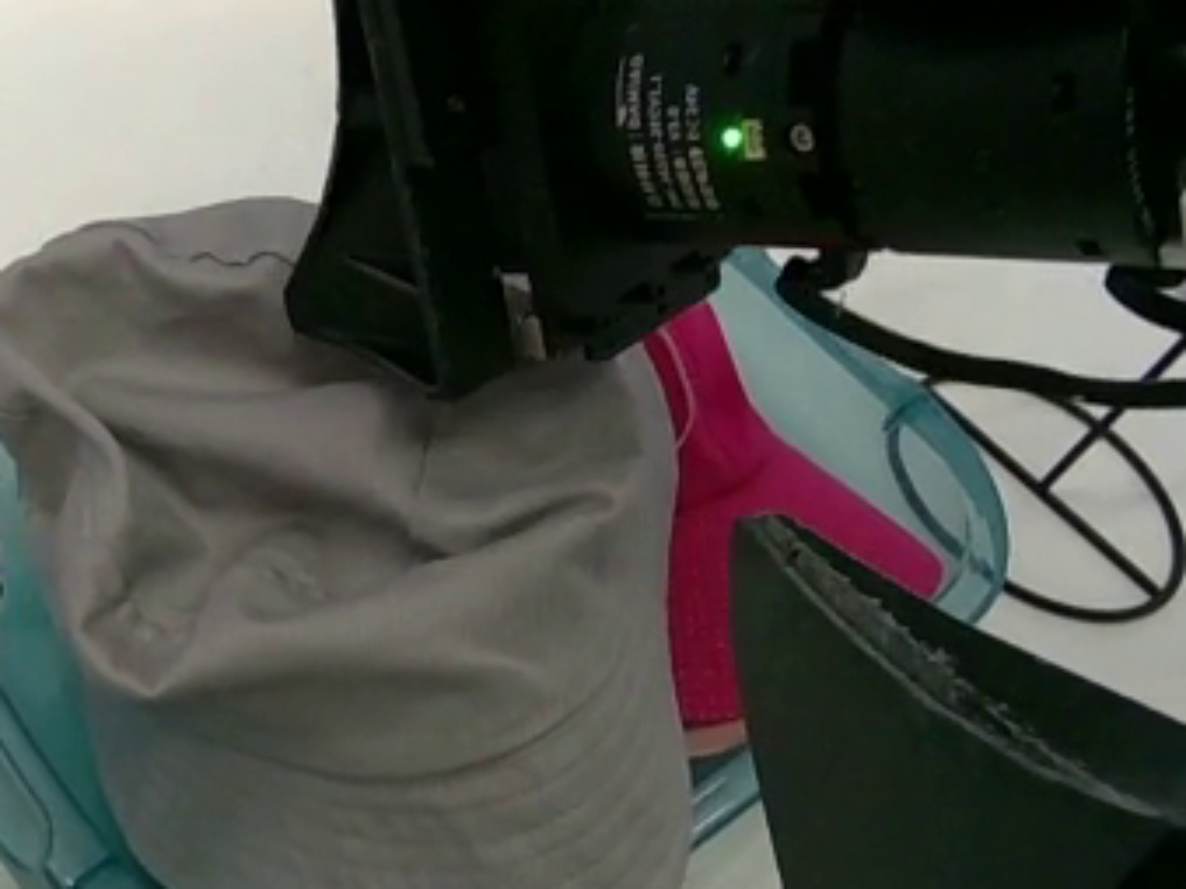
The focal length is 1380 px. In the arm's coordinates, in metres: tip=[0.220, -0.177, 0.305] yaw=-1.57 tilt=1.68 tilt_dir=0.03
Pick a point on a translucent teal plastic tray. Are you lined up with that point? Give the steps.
Translucent teal plastic tray: pixel (858, 414)
Where the gripper would land, going straight down: below the picture
Gap right in the picture ≈ 0.235 m
Gap up in the picture ≈ 0.280 m
Picture right, in the arm's axes = (cos(yaw), sin(yaw)) = (cos(-1.57), sin(-1.57)) = (0.001, -1.000)
Picture up, in the arm's axes = (-sin(yaw), cos(yaw)) = (1.000, 0.001)
Move = gap right × picture right + gap up × picture up = 0.235 × (0.001, -1.000) + 0.280 × (1.000, 0.001) = (0.280, -0.235) m
Goal = tip + move = (0.220, -0.177) + (0.280, -0.235) = (0.500, -0.412) m
Distance to move = √(0.280² + (-0.235)²) = 0.366 m
Lined up (within 0.02 m)? 0.366 ≥ 0.02, so no
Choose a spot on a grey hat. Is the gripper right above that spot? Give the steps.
Grey hat: pixel (362, 607)
Where the gripper would land, going straight down: below the picture
Gap right in the picture ≈ 0.027 m
Gap up in the picture ≈ 0.090 m
Picture right, in the arm's axes = (cos(yaw), sin(yaw)) = (cos(-1.57), sin(-1.57)) = (0.001, -1.000)
Picture up, in the arm's axes = (-sin(yaw), cos(yaw)) = (1.000, 0.001)
Move = gap right × picture right + gap up × picture up = 0.027 × (0.001, -1.000) + 0.090 × (1.000, 0.001) = (0.090, -0.027) m
Goal = tip + move = (0.220, -0.177) + (0.090, -0.027) = (0.310, -0.204) m
Distance to move = √(0.090² + (-0.027)²) = 0.094 m
Lined up (within 0.02 m)? 0.094 ≥ 0.02, so no
